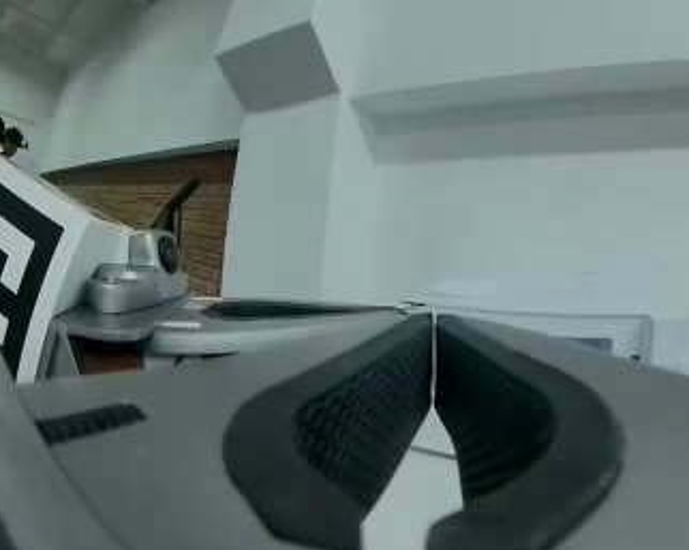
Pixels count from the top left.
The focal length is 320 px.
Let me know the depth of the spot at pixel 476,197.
76.3 centimetres
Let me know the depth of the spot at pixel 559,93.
56.7 centimetres
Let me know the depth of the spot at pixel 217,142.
121.4 centimetres
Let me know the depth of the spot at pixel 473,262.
78.4 centimetres
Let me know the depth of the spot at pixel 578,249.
62.8 centimetres
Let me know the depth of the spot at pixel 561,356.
7.8 centimetres
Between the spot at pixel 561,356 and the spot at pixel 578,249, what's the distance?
72.9 centimetres
